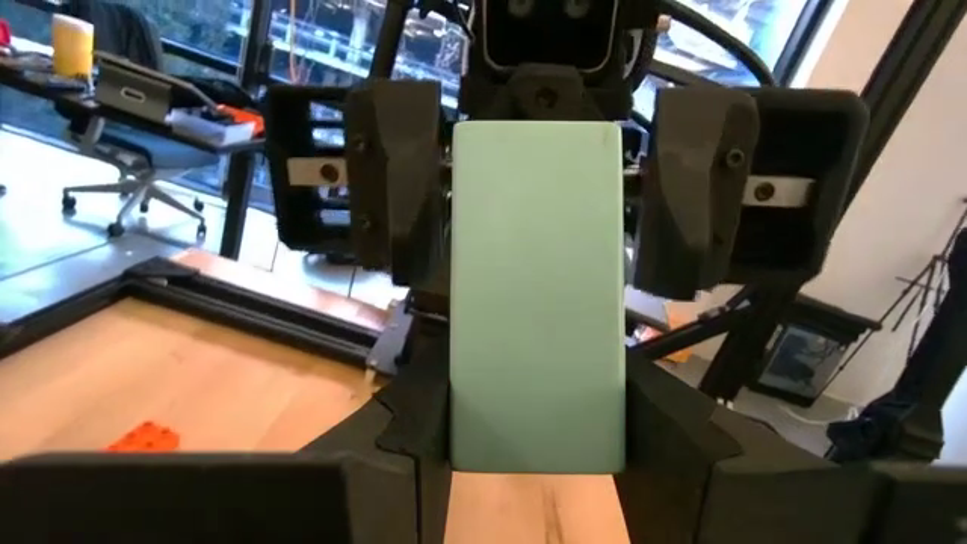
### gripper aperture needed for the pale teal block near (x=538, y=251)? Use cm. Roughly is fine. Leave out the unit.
3

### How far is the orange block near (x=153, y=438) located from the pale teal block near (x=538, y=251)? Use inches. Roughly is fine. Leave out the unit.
17

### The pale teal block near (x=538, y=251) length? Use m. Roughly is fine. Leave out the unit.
0.06

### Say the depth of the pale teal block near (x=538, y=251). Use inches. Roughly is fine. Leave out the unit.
3

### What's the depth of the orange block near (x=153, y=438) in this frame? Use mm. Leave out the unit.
393

